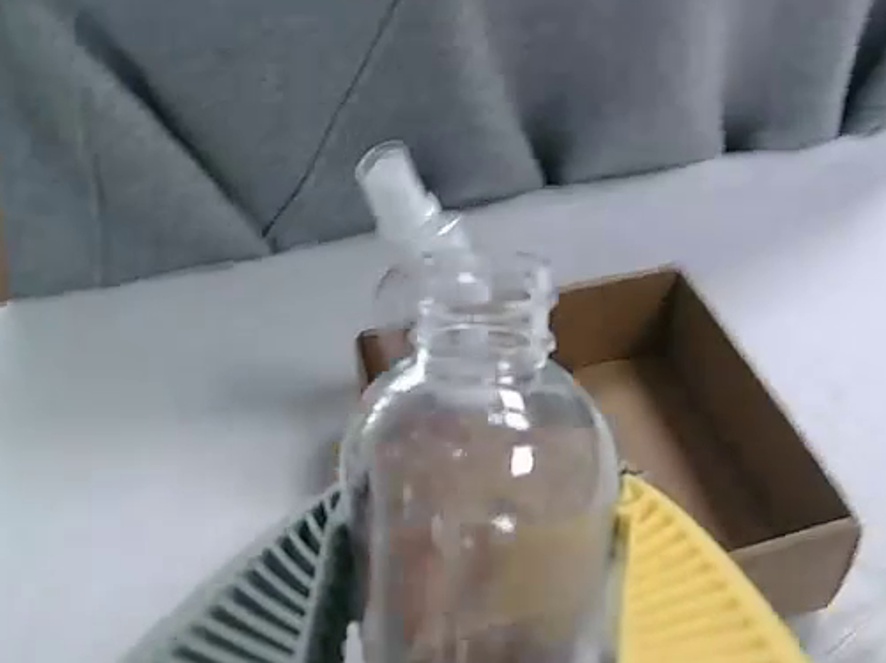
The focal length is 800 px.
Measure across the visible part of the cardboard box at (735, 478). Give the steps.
Physical span ≈ 15.3 cm
Endpoints: (592, 282), (827, 603)
Span in the image = √((827 − 592)² + (603 − 282)²) = 398 px
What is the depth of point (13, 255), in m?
0.43
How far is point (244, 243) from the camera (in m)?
0.45
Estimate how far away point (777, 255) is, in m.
0.43
